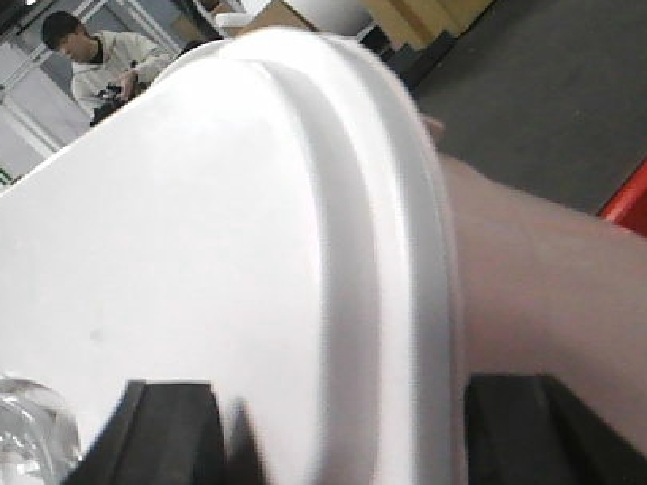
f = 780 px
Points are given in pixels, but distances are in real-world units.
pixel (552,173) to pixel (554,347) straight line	0.80 m
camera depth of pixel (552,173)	0.90 m
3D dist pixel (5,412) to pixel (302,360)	0.09 m
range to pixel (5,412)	0.17 m
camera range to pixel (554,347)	0.14 m
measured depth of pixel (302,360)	0.11 m
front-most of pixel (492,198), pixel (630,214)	Pixel (492,198)
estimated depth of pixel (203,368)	0.14 m
